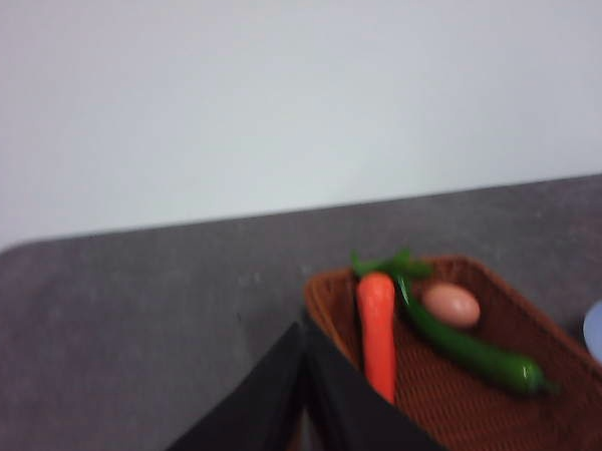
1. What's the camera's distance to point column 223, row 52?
65.1 cm.
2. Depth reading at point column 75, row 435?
38.5 cm.
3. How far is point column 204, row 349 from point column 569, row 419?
33.2 cm.
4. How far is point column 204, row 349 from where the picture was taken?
47.5 cm.
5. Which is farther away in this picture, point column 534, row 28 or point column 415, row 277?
Point column 534, row 28.
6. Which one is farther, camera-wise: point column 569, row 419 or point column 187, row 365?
Point column 187, row 365.
